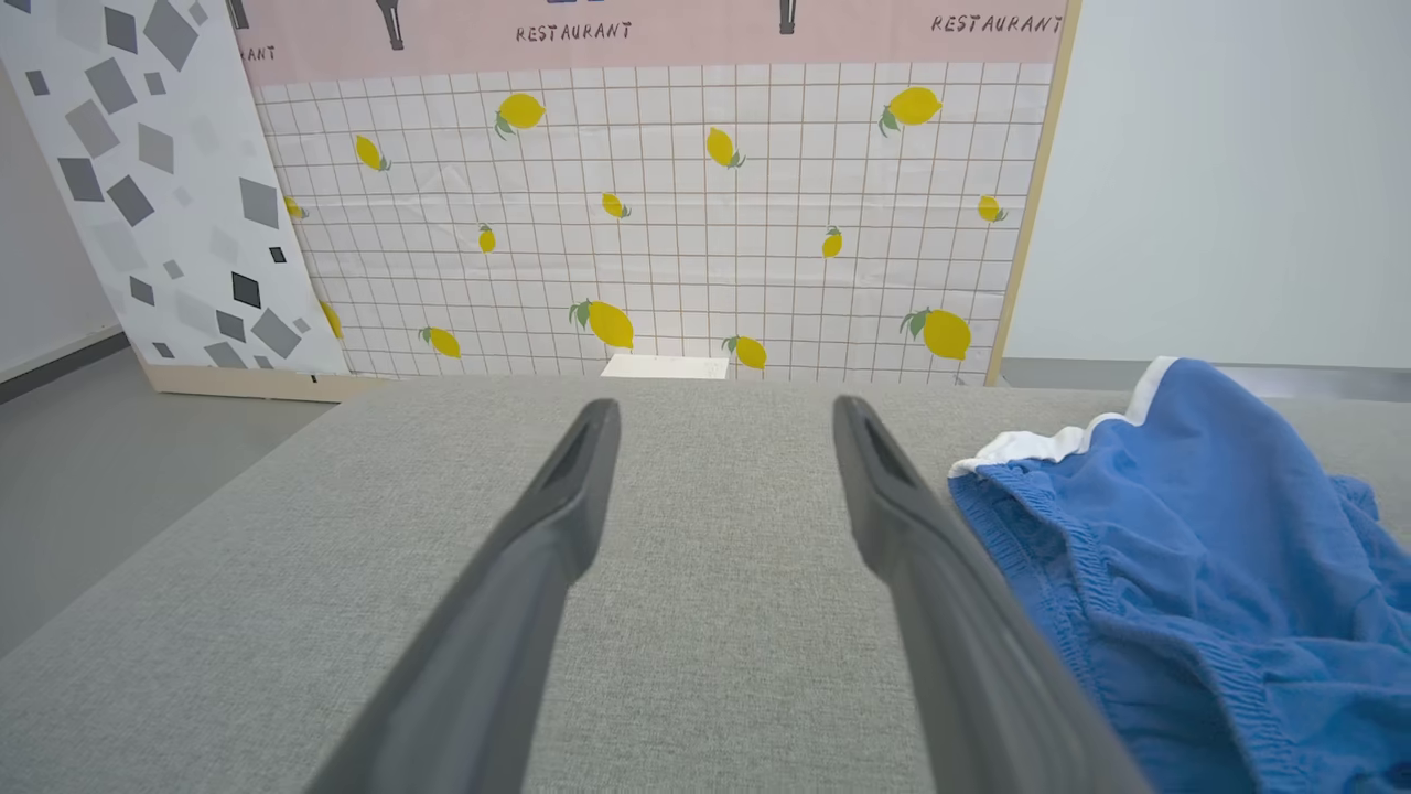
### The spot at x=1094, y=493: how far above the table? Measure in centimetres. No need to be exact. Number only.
2

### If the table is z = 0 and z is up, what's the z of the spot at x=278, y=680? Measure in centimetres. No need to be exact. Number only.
0

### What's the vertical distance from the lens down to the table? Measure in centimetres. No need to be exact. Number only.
21

